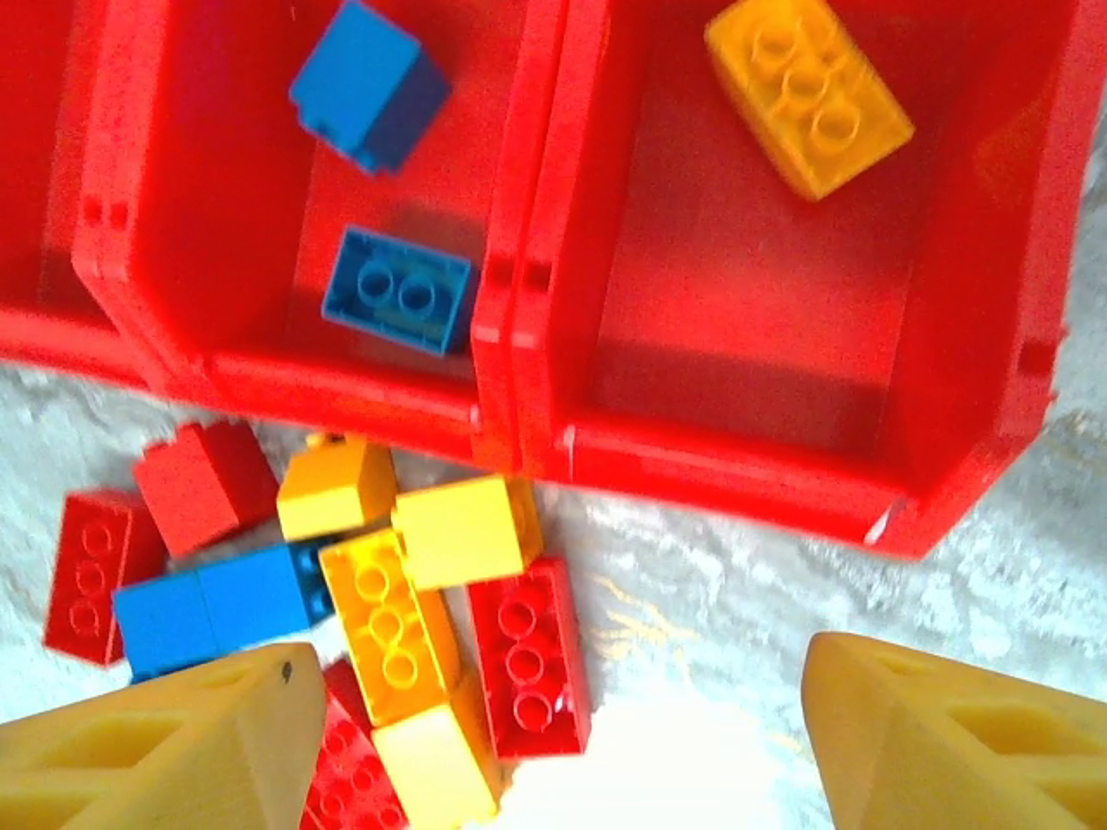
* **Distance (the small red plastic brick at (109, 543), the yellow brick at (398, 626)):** 11.9 cm
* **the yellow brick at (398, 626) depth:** 24.5 cm
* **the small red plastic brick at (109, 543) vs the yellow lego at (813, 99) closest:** the yellow lego
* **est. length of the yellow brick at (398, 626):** 6.3 cm
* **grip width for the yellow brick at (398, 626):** 3.6 cm
